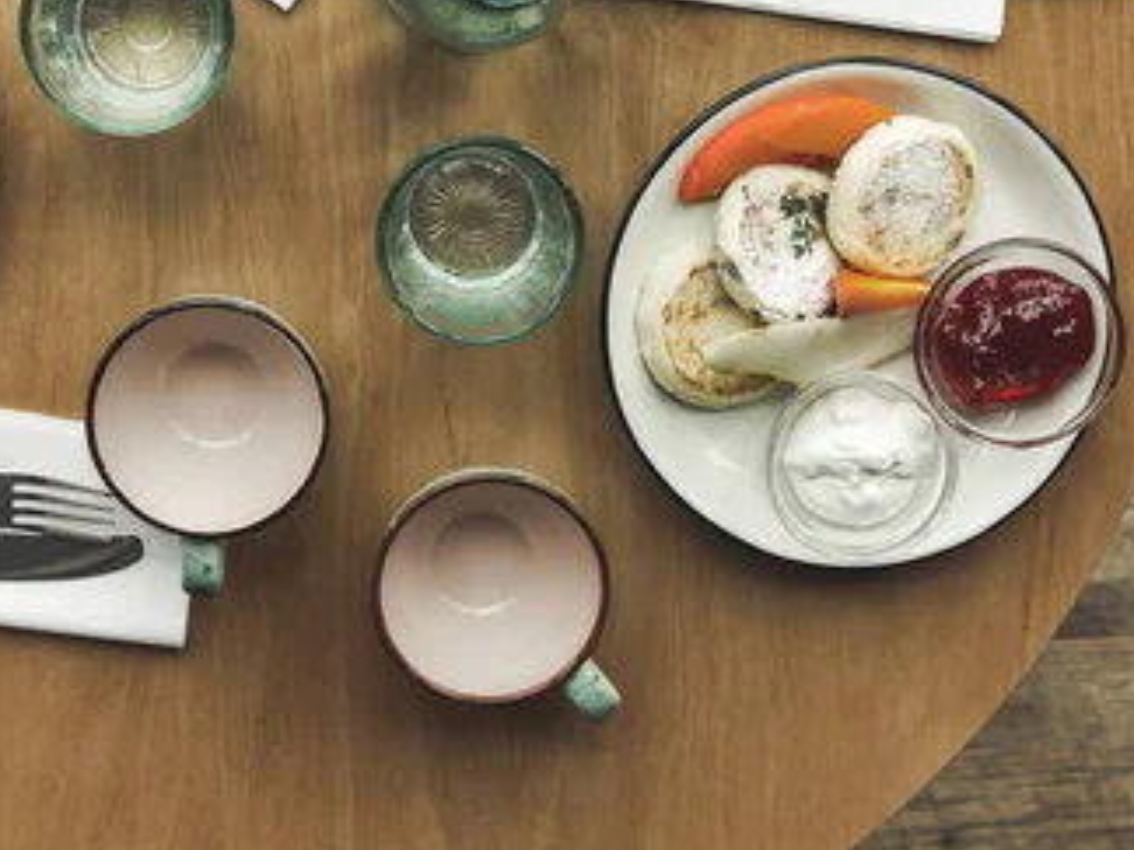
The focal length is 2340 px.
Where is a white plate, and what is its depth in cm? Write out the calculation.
Pixel: (743, 435)
Edges: (670, 487), (1016, 110)
Apparent span = sqrt((1016 - 670)**2 + (487 - 110)**2) = 512 px
Physical span ~ 20.4 cm
Depth = focal length * physical span / apparent span = 2340 * 20.4 / 512 = 93.2 cm
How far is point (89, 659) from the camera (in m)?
0.94
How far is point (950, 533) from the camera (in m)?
0.93
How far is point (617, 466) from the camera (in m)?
0.95
